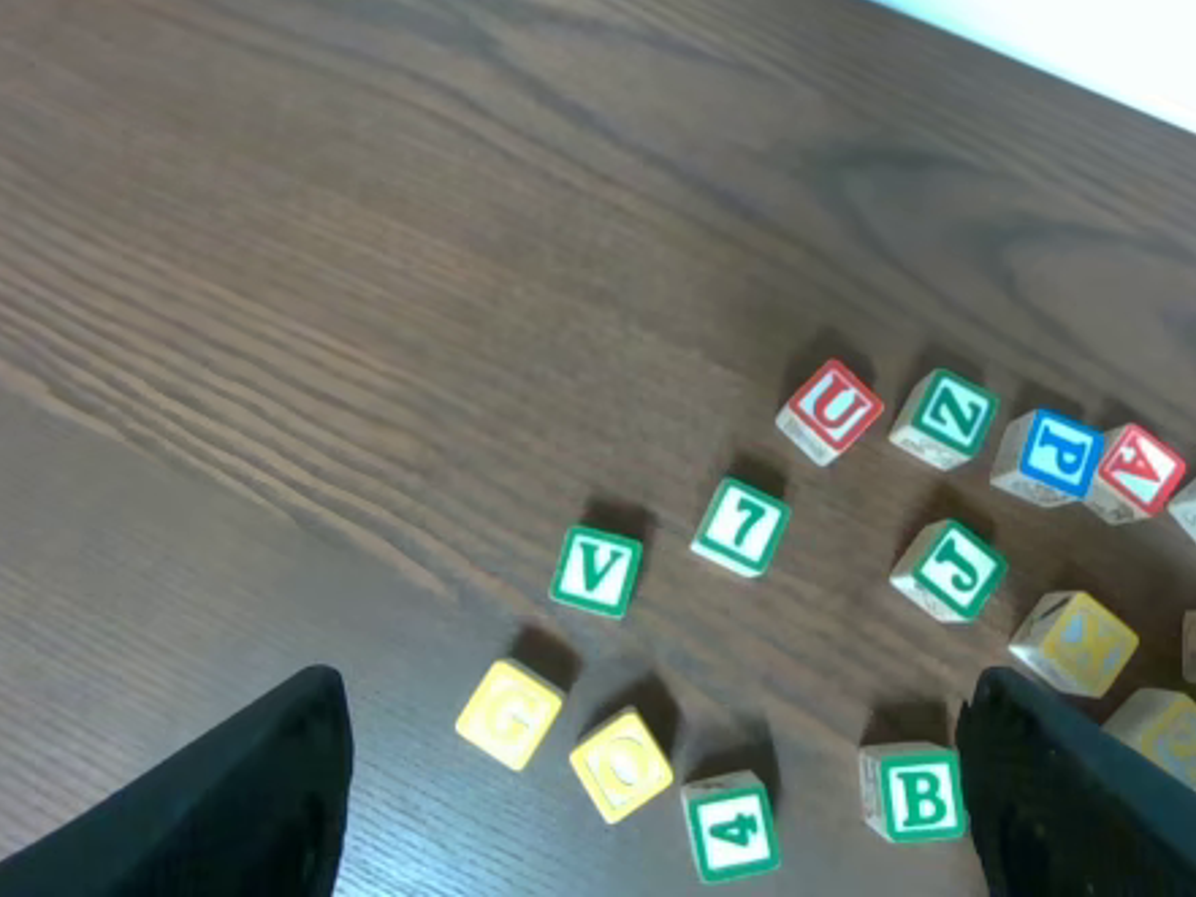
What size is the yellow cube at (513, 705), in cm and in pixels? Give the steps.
Actual size ≈ 3.2 cm
Edge pixels: (485, 752), (532, 676)
Size in pixels = √((532 − 485)² + (752 − 676)²) = 89 px
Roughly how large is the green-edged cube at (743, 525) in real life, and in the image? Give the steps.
Actual size ≈ 3.3 cm
Edge pixels: (724, 567), (759, 491)
Size in pixels = √((759 − 724)² + (567 − 491)²) = 84 px
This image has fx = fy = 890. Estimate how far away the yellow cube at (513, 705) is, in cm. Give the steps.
Depth = focal length × actual size / size in pixels = 890 × 3.2 / 89 = 32.0 cm
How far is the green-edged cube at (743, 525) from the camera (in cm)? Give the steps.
Depth = focal length × actual size / size in pixels = 890 × 3.3 / 84 = 35.0 cm
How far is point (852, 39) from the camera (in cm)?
44.0
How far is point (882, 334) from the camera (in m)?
0.403
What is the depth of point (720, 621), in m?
0.370
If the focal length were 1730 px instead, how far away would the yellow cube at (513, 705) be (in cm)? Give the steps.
Depth = focal length × actual size / size in pixels = 1730 × 3.2 / 89 = 62.2 cm
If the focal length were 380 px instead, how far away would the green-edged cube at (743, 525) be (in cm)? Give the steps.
Depth = focal length × actual size / size in pixels = 380 × 3.3 / 84 = 14.9 cm
